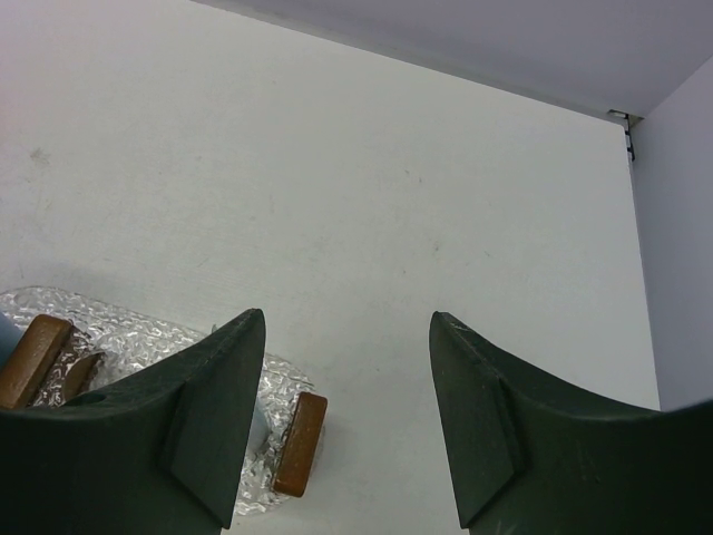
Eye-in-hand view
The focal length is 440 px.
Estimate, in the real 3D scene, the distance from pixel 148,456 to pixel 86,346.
26.3 cm
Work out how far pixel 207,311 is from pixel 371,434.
16.9 cm
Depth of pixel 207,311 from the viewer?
36.9 cm
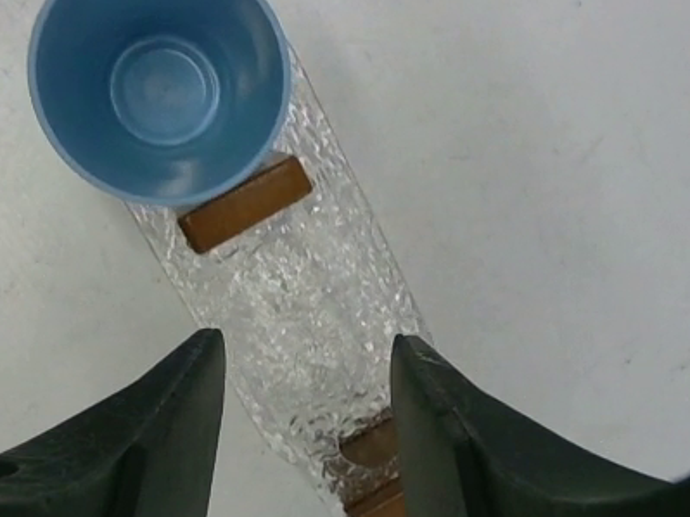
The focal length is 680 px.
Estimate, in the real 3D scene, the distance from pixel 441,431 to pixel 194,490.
4.7 cm
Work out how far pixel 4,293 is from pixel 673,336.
41.5 cm
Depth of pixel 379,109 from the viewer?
38.2 cm
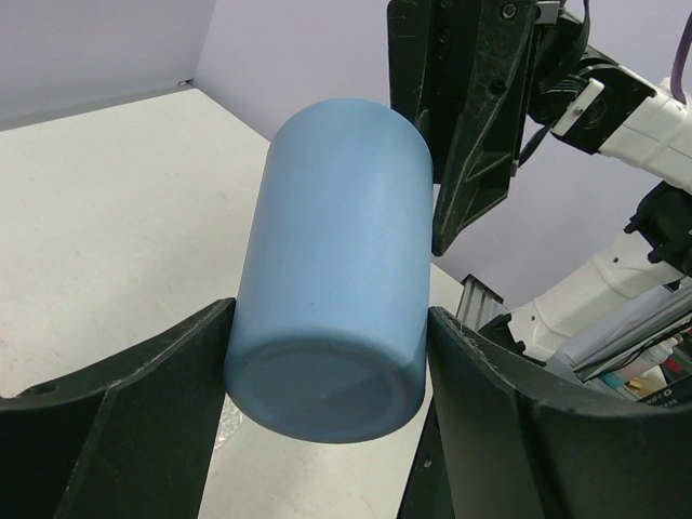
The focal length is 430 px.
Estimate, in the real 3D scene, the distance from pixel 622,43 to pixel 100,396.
79.3 cm
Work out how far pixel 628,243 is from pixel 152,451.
53.2 cm
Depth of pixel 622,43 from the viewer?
62.1 cm
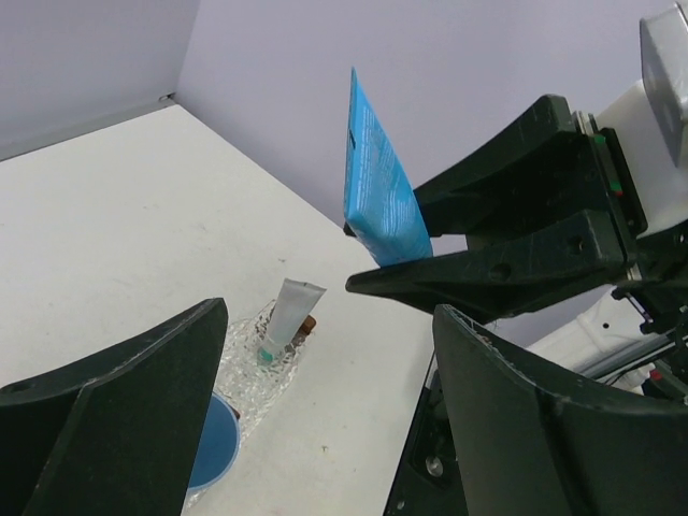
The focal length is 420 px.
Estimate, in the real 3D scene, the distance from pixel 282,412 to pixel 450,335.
47.9 cm
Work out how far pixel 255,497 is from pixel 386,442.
20.8 cm
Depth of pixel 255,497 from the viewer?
47.5 cm
